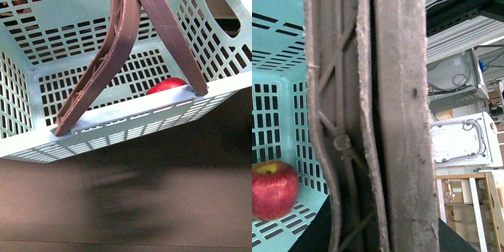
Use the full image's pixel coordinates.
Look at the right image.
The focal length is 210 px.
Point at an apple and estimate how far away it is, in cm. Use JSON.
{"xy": [269, 189], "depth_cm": 26.3}
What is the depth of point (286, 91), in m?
0.343
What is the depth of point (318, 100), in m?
0.086
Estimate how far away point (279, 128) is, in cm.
35.5
